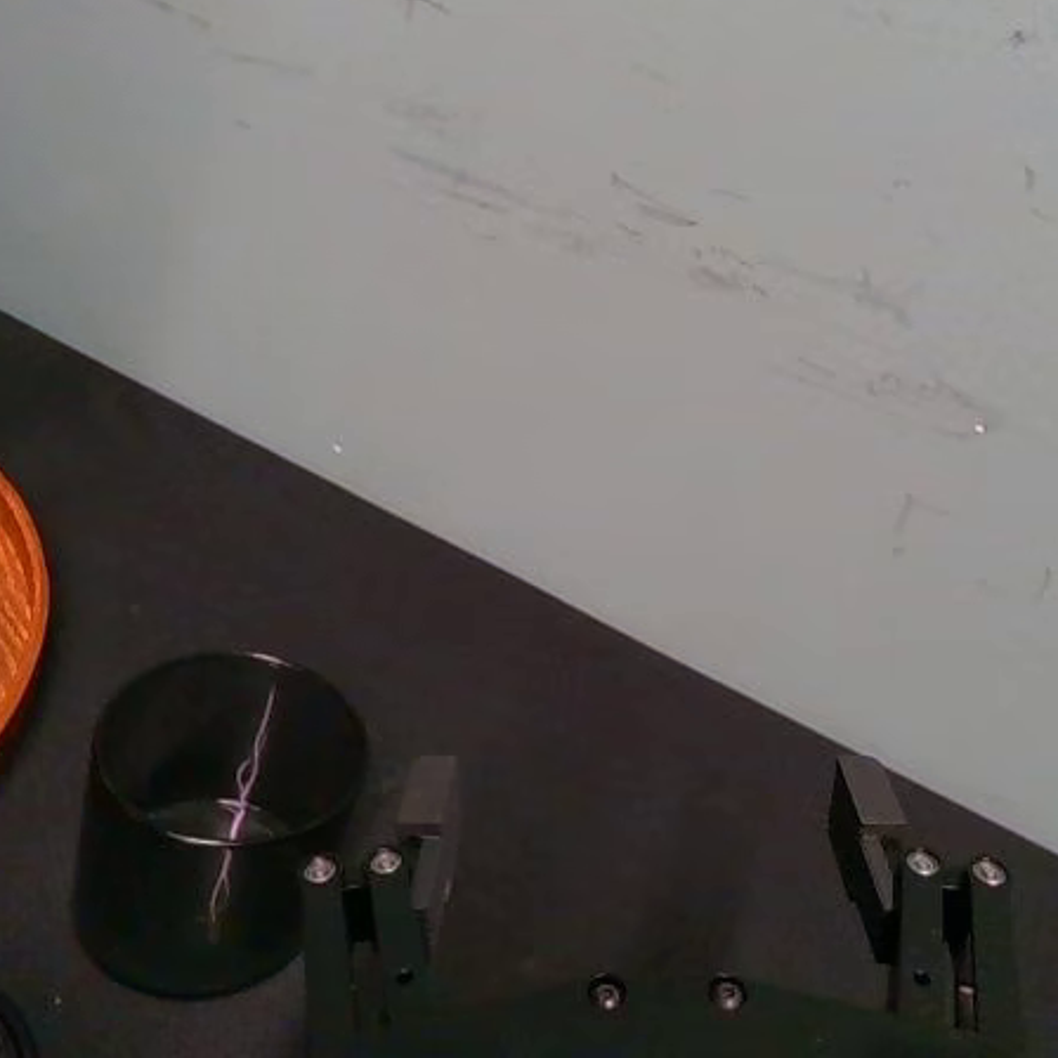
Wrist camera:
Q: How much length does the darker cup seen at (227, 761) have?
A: 8.4 centimetres.
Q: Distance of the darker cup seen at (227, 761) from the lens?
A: 27.0 centimetres.
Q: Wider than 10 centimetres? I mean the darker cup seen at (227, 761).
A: No.
